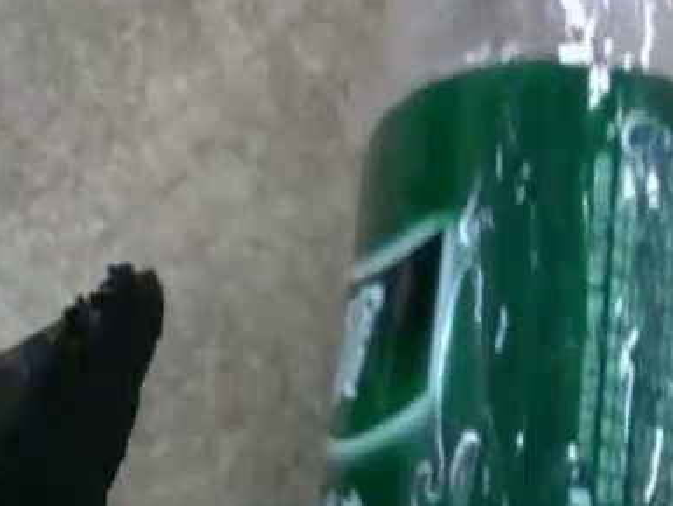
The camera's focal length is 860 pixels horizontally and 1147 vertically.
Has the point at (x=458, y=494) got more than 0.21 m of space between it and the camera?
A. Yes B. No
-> B
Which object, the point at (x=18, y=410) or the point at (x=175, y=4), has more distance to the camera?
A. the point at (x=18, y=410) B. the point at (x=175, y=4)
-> B
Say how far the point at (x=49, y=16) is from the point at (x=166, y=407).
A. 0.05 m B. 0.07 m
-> B
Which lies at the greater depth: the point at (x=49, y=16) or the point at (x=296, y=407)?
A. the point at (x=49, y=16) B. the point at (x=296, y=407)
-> A
